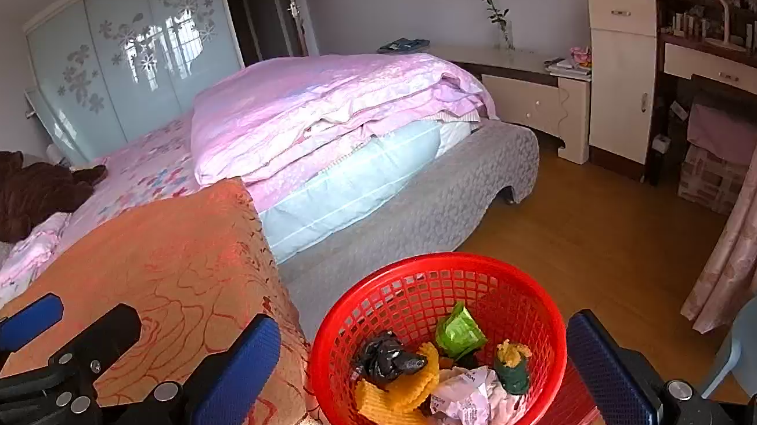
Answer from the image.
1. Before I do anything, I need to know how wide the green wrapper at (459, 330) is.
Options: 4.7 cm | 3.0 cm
4.7 cm
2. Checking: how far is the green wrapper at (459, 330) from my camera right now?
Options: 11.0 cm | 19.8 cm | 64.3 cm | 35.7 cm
35.7 cm
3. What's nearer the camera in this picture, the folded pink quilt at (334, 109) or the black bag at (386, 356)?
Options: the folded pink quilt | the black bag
the black bag
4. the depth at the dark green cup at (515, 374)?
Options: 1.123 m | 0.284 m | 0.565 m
0.284 m
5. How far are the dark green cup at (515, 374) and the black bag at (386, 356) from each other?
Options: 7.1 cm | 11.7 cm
11.7 cm
